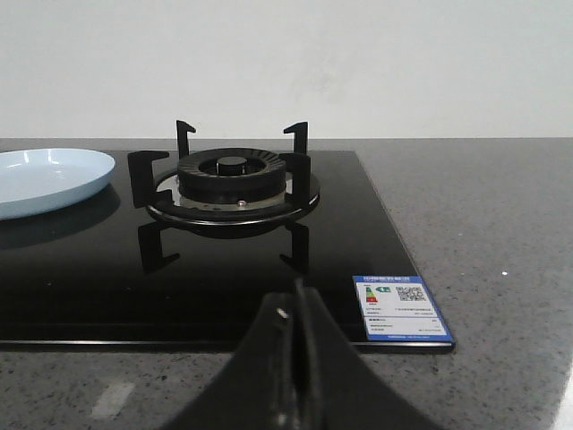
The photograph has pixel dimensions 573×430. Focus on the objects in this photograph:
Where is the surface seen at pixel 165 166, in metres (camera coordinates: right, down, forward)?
(-0.151, -0.049, 0.563)

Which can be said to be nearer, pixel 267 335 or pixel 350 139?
pixel 267 335

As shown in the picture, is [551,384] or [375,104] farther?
[375,104]

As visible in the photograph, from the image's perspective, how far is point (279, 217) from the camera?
38.7 centimetres

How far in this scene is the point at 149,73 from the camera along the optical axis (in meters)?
0.690

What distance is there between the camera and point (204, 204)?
1.312 feet

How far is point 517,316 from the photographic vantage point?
0.889ft

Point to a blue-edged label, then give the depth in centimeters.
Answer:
(400, 309), 26.4 centimeters

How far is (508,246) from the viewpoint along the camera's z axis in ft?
1.176

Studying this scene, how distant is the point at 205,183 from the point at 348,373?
340 mm

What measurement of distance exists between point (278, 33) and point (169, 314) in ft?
1.696

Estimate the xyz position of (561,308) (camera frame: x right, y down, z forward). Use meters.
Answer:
(0.175, 0.065, 0.280)

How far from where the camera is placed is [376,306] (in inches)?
10.50

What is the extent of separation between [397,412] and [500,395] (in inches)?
7.20

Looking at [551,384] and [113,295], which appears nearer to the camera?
[551,384]

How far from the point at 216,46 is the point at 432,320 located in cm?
55.1

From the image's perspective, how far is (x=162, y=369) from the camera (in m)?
0.228

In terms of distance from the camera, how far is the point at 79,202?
16.81 inches
